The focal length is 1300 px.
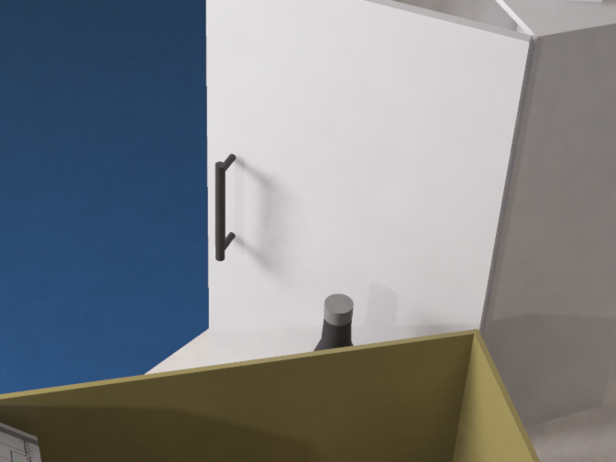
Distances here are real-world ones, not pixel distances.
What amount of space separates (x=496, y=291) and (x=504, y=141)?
0.652 feet

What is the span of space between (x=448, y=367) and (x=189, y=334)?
1235 millimetres

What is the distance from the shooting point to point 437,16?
1166 mm

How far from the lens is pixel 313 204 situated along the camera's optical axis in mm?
1352

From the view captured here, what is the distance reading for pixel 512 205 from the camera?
127.2 centimetres

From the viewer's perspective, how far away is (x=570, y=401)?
1.519 meters

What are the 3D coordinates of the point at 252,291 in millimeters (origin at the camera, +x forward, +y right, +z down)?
(1464, -62, 67)

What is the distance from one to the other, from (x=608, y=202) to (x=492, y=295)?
0.152 meters

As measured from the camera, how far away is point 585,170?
1279mm

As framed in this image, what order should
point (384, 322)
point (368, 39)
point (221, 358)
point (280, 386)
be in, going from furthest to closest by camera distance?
1. point (221, 358)
2. point (384, 322)
3. point (280, 386)
4. point (368, 39)

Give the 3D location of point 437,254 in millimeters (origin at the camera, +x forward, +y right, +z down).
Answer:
(1324, 132, 24)

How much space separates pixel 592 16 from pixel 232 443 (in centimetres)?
55.6

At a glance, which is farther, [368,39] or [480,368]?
[480,368]

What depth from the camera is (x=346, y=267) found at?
4.546 ft

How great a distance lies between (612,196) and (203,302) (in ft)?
4.537

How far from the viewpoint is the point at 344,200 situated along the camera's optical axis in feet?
4.368

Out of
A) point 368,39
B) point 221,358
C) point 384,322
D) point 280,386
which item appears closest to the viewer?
point 368,39

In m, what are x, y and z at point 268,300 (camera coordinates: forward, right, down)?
(1.463, -0.045, 0.078)

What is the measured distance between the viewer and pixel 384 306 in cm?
139.7

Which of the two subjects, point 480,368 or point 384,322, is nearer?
point 480,368

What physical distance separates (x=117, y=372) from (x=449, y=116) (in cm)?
135.8

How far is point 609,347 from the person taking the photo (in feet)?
4.857
